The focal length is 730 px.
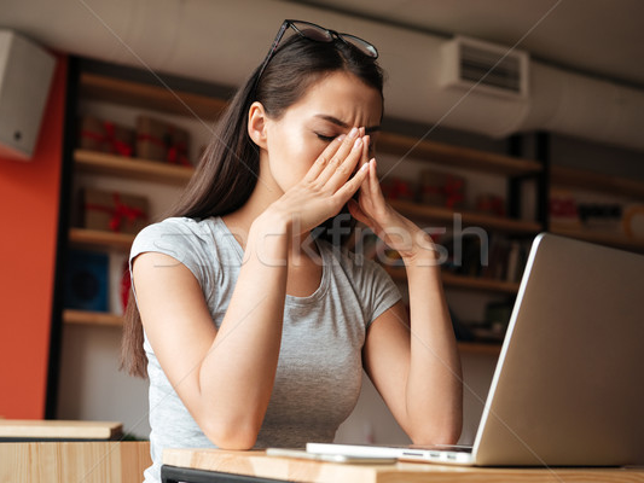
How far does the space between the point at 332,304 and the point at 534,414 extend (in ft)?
1.93

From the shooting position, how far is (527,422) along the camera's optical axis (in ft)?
2.50

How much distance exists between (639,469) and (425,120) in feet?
10.4

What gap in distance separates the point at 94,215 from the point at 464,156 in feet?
7.01

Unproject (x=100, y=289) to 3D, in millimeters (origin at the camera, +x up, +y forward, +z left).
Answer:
(-232, 3517, 1073)

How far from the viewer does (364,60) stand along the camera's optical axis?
135 centimetres

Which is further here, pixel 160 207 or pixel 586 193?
pixel 586 193

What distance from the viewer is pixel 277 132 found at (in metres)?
1.32

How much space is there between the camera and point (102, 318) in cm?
331

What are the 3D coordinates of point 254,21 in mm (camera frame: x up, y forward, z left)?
(1006, 3308, 309)

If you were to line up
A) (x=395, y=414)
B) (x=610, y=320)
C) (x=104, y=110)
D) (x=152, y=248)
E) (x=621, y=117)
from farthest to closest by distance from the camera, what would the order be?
(x=621, y=117) > (x=104, y=110) > (x=395, y=414) > (x=152, y=248) > (x=610, y=320)

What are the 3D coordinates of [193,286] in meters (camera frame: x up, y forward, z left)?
(-0.07, 1.10, 0.19)

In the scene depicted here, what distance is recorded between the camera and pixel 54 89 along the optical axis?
131 inches

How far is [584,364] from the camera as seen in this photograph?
790 mm

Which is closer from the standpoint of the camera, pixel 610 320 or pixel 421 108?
pixel 610 320

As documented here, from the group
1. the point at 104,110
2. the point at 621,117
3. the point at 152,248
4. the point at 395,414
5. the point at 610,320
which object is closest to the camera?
the point at 610,320

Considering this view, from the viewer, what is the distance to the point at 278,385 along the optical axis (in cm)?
115

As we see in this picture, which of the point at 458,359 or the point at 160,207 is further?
the point at 160,207

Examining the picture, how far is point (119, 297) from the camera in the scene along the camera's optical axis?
3560 millimetres

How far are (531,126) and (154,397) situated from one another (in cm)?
351

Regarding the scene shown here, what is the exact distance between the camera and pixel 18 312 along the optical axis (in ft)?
10.4

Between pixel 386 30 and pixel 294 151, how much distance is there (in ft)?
8.45

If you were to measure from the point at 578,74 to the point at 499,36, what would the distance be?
0.59m
